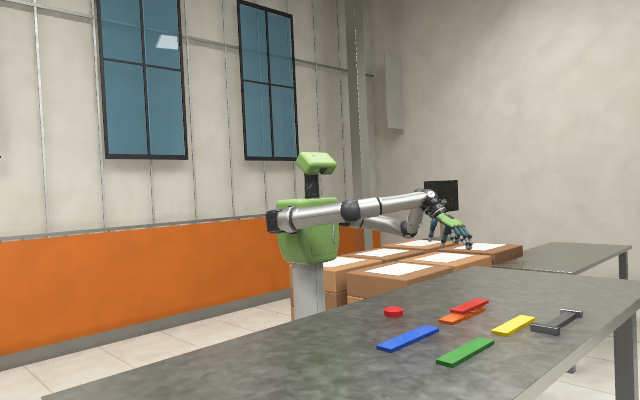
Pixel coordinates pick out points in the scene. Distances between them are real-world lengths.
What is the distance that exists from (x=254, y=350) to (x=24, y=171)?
3584mm

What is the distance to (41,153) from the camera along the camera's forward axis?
4237 mm

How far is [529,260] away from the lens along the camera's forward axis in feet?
12.485

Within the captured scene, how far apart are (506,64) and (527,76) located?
0.325m

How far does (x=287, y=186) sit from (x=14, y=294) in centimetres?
326.1

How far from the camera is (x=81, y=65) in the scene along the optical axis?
4.484 m

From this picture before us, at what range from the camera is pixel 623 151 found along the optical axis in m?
5.101

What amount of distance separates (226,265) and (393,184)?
9.983 ft

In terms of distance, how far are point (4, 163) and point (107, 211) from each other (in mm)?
952

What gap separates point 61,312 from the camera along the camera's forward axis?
4.263m

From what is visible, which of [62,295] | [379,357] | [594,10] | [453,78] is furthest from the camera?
[453,78]

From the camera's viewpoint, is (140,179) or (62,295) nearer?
(62,295)

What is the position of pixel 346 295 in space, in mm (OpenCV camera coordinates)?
(189, 680, 3367)

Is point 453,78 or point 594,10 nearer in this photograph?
point 594,10

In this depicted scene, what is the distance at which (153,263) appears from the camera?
15.980 ft

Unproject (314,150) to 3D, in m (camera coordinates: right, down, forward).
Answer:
(-0.077, -0.691, 6.602)

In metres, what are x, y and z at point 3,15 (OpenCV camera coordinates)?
(-2.712, -1.581, 4.052)

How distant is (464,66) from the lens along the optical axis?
6369 mm

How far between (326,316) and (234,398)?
2.535 ft

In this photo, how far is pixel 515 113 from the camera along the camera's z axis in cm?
591.1

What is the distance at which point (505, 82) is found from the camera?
598.2cm

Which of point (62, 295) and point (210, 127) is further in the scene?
point (210, 127)

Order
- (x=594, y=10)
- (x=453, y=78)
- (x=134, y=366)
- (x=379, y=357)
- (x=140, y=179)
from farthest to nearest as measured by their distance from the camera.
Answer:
(x=453, y=78)
(x=594, y=10)
(x=140, y=179)
(x=134, y=366)
(x=379, y=357)
